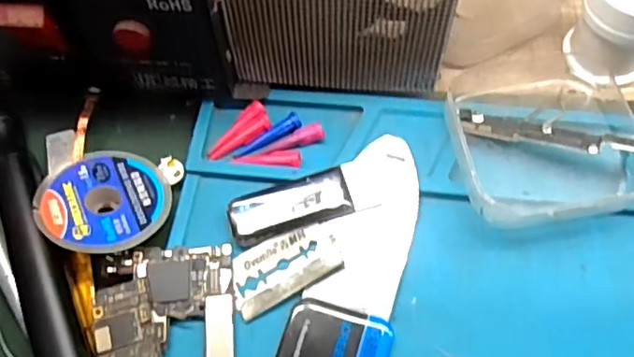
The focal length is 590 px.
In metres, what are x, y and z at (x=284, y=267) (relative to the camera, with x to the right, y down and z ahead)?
(-0.011, 0.031, 0.207)

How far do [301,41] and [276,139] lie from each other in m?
0.04

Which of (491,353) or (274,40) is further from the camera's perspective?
(274,40)

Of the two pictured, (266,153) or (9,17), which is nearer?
(9,17)

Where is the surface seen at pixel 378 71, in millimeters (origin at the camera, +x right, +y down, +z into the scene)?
(24, -42, 232)

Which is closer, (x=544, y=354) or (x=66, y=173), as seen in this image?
(x=544, y=354)

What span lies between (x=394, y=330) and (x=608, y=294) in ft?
0.24

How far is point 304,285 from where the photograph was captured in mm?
202

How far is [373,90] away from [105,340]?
13.4cm

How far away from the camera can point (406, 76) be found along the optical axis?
0.759 feet

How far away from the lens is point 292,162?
222 mm

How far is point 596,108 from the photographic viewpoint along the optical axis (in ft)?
0.74

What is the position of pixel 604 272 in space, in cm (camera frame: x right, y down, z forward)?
(9.9, 3.2, 20.3)

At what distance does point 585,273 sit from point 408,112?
86mm

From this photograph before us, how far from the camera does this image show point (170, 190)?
0.725ft

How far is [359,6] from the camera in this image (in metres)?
0.21

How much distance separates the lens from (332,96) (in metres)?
0.24

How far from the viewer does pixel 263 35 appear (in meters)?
0.22

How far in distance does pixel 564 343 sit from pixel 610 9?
0.12 meters

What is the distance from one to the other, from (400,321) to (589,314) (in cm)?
6.3

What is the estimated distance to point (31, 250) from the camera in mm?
203
